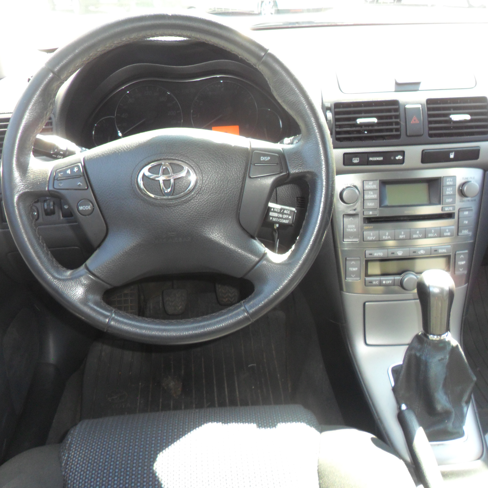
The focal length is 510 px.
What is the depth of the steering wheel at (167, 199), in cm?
60.7
